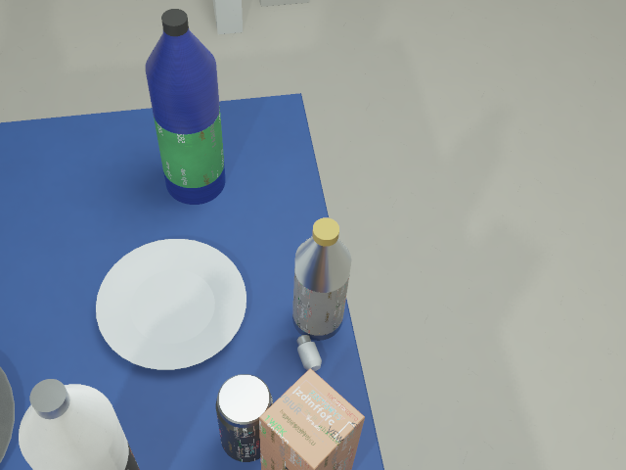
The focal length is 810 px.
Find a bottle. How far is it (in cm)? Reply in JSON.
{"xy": [321, 282], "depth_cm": 94.4}
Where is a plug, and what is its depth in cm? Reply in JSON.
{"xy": [308, 352], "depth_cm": 103.1}
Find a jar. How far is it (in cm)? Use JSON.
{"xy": [242, 415], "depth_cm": 87.6}
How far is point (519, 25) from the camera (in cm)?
244.7
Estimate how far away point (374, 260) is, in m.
1.964
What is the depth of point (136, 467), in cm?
86.8
